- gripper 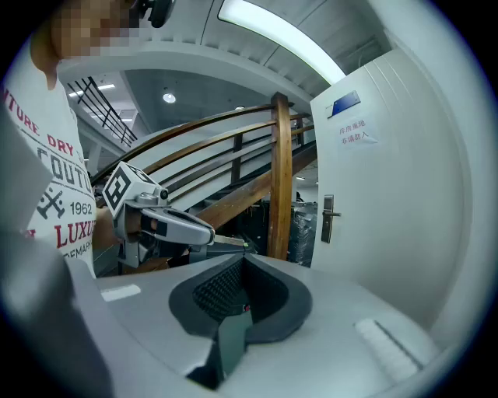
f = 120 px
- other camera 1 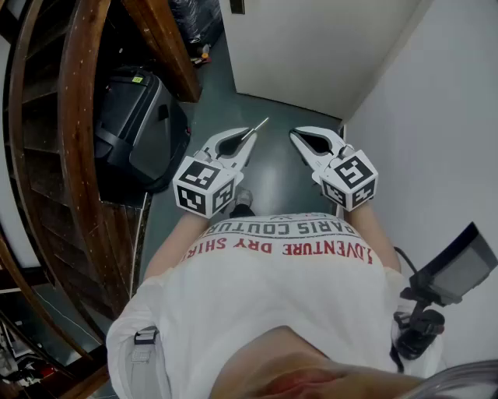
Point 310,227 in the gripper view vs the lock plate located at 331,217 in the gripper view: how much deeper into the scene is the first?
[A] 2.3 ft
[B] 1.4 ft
[A] 2.3 ft

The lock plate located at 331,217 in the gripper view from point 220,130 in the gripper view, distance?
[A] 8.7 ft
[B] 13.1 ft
[A] 8.7 ft

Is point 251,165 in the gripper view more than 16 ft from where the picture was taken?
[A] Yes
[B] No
[B] No

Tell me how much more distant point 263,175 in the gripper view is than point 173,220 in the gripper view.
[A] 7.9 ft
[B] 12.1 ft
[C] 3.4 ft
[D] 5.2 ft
[C] 3.4 ft

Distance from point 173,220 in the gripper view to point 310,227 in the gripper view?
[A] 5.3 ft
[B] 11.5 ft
[A] 5.3 ft

